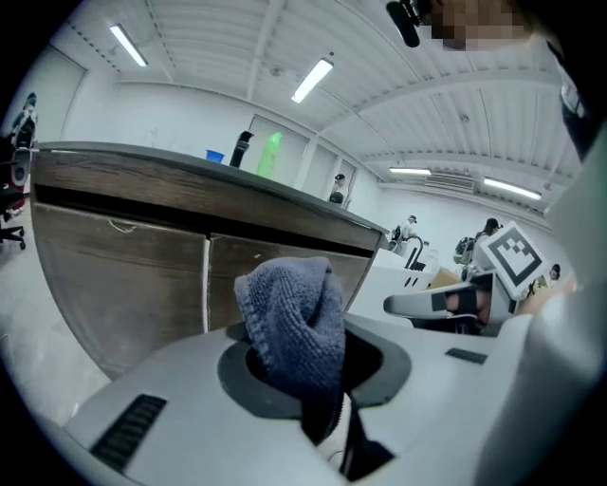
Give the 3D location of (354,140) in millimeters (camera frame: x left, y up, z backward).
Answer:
(-1252, 2678, -3164)

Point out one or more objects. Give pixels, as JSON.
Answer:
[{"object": "brown cabinet doors", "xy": [122, 271]}, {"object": "blue-grey terry cloth", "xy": [292, 321]}]

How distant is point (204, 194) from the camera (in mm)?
151

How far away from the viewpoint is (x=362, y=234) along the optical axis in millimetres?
306

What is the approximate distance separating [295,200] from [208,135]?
12.247 feet

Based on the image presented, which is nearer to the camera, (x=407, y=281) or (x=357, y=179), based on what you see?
(x=407, y=281)

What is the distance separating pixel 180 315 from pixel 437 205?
198.82 inches

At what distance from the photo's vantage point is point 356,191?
171.19 inches

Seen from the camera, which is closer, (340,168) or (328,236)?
(328,236)

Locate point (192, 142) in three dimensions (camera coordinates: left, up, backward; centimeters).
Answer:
(243.8, 212.2, -218.4)

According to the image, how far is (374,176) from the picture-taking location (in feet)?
14.639

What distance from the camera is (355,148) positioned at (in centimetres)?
358.0

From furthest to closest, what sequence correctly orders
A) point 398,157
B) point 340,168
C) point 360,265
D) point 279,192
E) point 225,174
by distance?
point 340,168 > point 398,157 > point 360,265 > point 279,192 > point 225,174

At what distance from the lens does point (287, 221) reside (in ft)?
0.711

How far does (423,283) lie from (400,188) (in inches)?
153.30

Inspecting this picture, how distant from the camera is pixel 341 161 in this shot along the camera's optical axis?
3915 mm

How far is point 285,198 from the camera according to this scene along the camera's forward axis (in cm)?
20.3

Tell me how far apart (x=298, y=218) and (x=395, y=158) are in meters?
4.109
